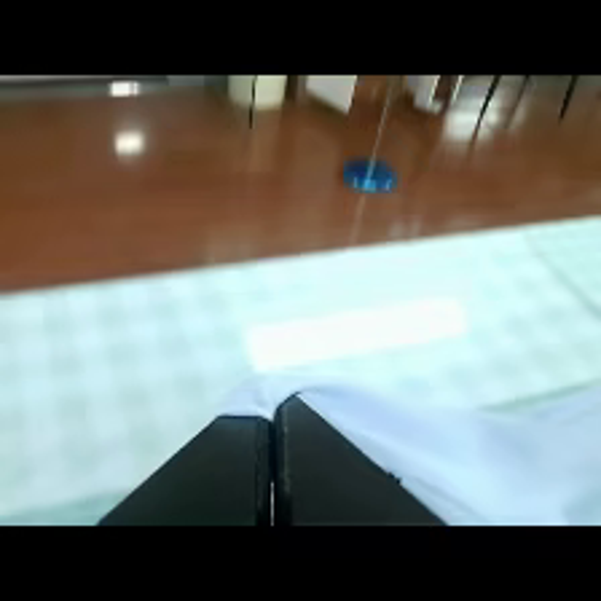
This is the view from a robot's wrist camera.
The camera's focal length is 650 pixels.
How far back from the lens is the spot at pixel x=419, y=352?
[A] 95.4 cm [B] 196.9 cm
A
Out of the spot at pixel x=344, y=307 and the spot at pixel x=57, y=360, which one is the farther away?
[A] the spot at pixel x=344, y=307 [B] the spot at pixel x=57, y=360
A
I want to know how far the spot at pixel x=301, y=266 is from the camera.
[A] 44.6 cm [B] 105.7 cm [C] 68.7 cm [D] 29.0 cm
B
